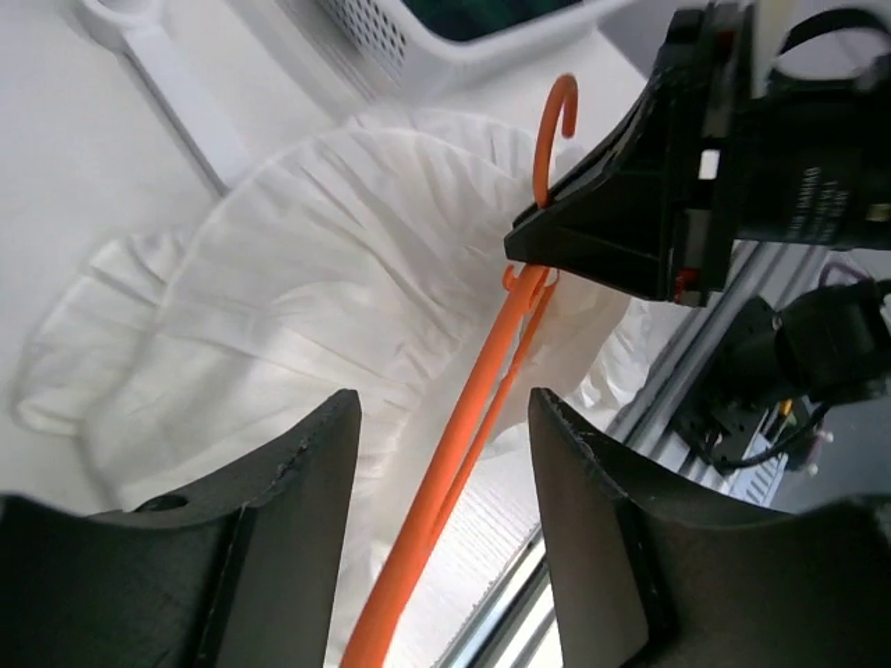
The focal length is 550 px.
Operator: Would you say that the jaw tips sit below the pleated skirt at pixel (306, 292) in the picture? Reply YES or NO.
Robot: YES
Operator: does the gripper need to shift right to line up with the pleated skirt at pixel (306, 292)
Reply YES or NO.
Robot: NO
